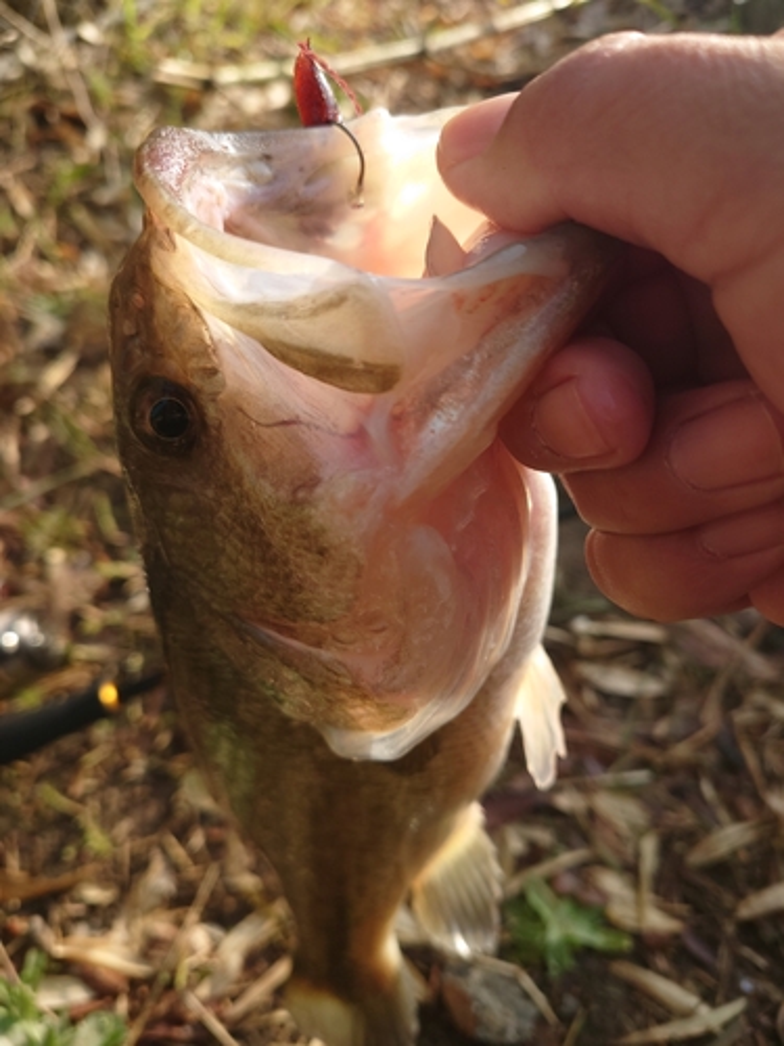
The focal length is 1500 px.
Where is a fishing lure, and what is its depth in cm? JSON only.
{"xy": [325, 101], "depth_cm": 22.4}
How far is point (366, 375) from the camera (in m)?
0.194
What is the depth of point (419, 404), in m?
0.202
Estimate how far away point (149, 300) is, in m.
0.210
